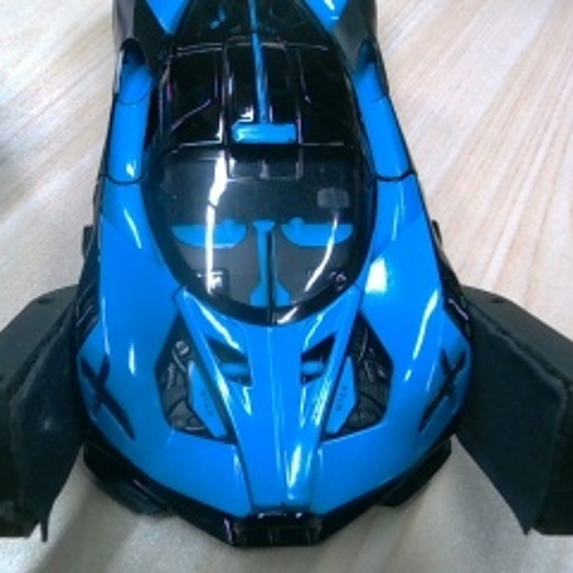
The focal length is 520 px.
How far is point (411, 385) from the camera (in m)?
0.08
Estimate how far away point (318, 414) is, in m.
0.07
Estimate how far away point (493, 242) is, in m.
0.12
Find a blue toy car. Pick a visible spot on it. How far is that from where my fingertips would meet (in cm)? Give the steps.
Where the fingertips would meet: pixel (259, 321), depth ~ 11.4 cm
Blue toy car: pixel (273, 359), depth ~ 7.7 cm
Ahead = object depth - fingertip depth = 7.7 - 11.4 = -3.7 cm
Right of the fingertips ~ -0.1 cm
Down from the fingertips ~ 0.3 cm
Total distance = sqrt(ahead**2 + right**2 + down**2) = sqrt((-3.7)**2 + (-0.1)**2 + 0.3**2) = 3.7 cm
